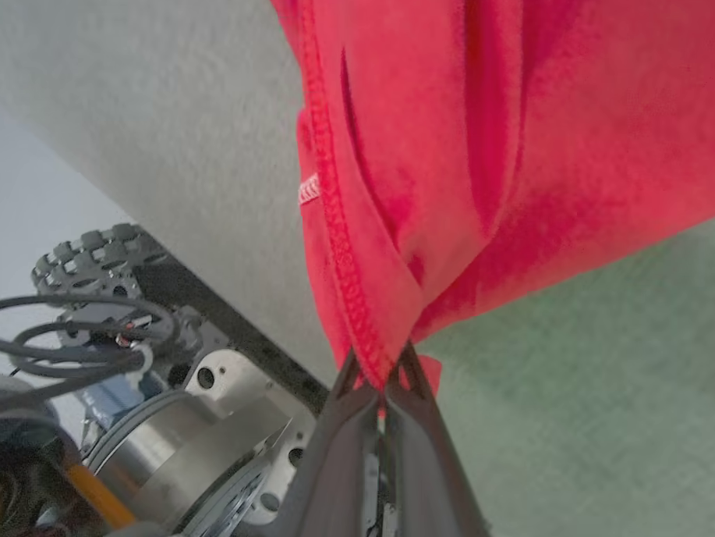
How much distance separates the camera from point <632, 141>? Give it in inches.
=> 4.1 inches
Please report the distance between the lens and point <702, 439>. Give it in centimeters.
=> 11.0 centimeters
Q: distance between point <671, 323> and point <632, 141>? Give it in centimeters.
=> 5.7 centimeters
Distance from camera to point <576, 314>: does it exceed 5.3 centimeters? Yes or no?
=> yes
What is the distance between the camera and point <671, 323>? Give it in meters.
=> 0.113 meters
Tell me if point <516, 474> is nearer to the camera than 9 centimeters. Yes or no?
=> no
